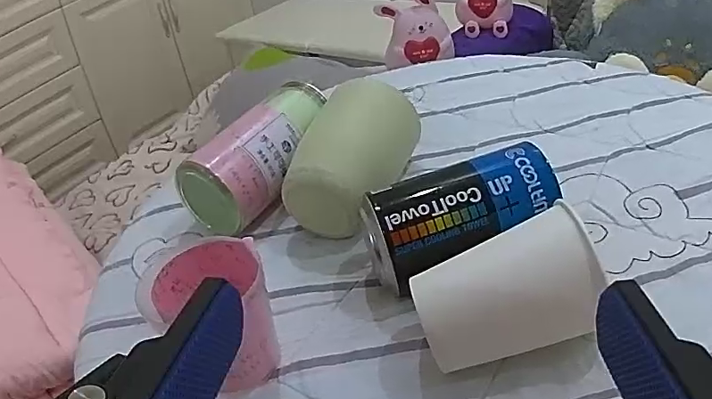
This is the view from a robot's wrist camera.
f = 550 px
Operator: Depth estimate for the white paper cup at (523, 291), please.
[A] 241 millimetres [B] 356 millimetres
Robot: [A] 241 millimetres
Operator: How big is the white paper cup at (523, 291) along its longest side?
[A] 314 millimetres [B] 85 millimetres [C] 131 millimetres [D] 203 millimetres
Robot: [B] 85 millimetres
